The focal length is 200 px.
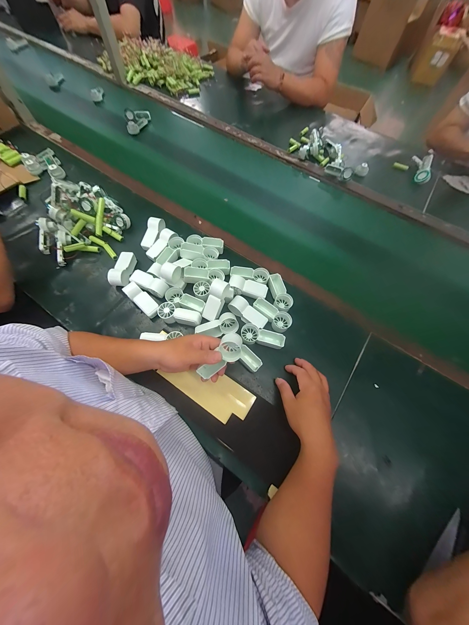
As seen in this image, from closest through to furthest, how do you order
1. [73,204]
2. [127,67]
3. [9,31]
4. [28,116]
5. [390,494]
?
[390,494]
[73,204]
[28,116]
[127,67]
[9,31]

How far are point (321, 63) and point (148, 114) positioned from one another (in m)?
0.777

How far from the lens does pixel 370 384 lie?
0.422 m

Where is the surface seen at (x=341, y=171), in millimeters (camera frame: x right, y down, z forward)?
(359, -474, 673)

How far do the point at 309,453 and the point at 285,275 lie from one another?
1.246ft

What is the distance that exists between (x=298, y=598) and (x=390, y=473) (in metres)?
0.233

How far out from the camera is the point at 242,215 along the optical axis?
0.627 m

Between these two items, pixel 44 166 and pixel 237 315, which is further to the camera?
pixel 44 166

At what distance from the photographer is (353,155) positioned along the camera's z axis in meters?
0.815

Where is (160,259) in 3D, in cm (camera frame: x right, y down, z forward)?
(-18.3, -13.1, 49.4)

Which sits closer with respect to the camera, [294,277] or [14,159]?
[294,277]

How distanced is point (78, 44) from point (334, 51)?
1392mm

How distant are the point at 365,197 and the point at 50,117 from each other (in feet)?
4.201

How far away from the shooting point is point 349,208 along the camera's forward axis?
674 mm

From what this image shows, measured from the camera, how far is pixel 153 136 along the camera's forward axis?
0.805 metres

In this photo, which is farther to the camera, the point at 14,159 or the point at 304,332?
the point at 14,159

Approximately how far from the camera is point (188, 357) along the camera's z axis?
0.330 metres

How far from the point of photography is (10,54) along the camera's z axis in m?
0.969

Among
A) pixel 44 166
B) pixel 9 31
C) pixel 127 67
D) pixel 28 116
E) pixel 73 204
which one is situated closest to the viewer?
pixel 73 204

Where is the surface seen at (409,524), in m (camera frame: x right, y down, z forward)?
(0.292, 0.353, 0.335)

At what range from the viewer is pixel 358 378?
0.424 meters

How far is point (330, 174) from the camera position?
0.692m

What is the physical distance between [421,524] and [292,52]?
5.746 ft
